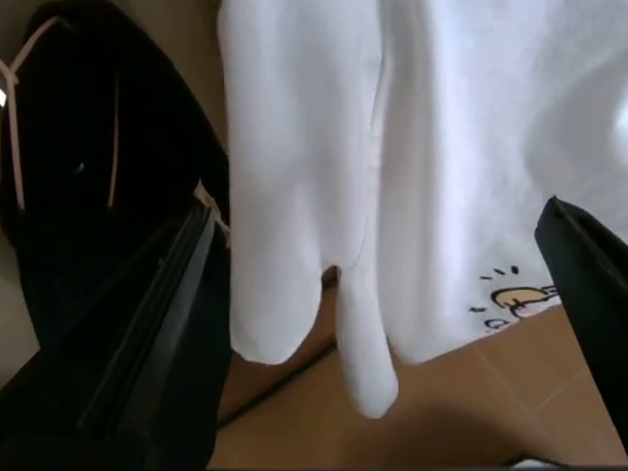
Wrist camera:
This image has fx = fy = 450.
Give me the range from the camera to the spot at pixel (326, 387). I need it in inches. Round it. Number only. 51
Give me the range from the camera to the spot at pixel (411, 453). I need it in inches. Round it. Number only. 47
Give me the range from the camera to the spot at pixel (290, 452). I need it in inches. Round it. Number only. 48
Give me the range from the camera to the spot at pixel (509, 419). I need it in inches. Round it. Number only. 47
